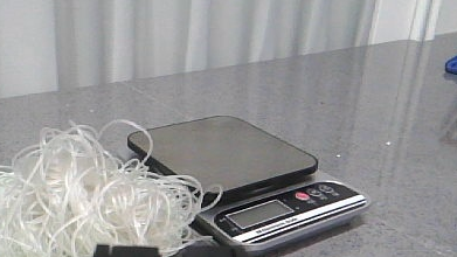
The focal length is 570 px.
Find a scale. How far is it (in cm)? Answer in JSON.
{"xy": [278, 201], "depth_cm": 47.0}
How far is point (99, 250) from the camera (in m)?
0.110
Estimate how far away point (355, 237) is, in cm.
46.7
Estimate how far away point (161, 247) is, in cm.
38.5
